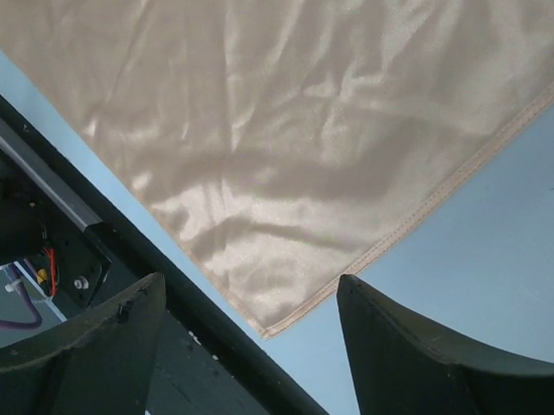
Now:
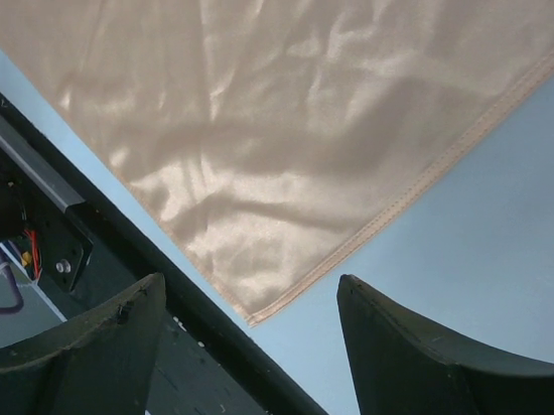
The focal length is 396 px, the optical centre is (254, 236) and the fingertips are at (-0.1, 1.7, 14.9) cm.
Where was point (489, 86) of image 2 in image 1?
[482, 127]
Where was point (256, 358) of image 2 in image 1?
[268, 370]
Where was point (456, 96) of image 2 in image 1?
[454, 135]
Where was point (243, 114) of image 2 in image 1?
[262, 145]
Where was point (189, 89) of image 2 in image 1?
[212, 121]
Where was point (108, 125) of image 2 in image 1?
[132, 152]
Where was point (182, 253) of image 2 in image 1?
[200, 271]
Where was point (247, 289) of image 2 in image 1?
[261, 304]
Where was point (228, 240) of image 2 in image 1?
[244, 259]
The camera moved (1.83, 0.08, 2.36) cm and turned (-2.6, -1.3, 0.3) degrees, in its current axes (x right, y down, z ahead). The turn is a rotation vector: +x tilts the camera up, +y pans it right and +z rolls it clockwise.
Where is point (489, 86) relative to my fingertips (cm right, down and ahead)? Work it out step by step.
In image 1: (482, 127)
Lens distortion: small
Corrected for the turn = (482, 127) rotated by (2.6, 1.3, -0.3) degrees = (497, 105)
Parallax in y = 105 - 86 = 19 px
Pixels from centre = 105 - 236 = -131 px
Depth = (focal length × move down - pixels from centre × move ahead) / parallax = (396 × 0.08 - (-131) × 2.36) / 19 = (31.68 - (-309.16)) / 19 = 340.84 / 19 = 17.9 cm
Right of the camera ≈ 10.8 cm
Down from the camera ≈ -6.9 cm
Offset = (right, down, depth) - fingertips = (10.8, -6.9, 17.9) - (-0.1, 1.7, 14.9) = (10.9, -8.6, 3.0) cm
Between the fingers? no
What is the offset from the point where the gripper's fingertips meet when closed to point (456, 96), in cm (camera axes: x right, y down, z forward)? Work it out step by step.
In image 1: (454, 135)
Lens distortion: small
Corrected for the turn = (454, 135) rotated by (2.6, 1.3, -0.3) degrees = (467, 113)
Parallax in y = 113 - 96 = 17 px
Pixels from centre = 113 - 236 = -123 px
Depth = (focal length × move down - pixels from centre × move ahead) / parallax = (396 × 0.08 - (-123) × 2.36) / 17 = (31.68 - (-290.28)) / 17 = 321.96 / 17 = 18.9 cm
Right of the camera ≈ 9.8 cm
Down from the camera ≈ -6.8 cm
Offset = (right, down, depth) - fingertips = (9.8, -6.8, 18.9) - (-0.1, 1.7, 14.9) = (9.9, -8.5, 4.0) cm
Between the fingers? no
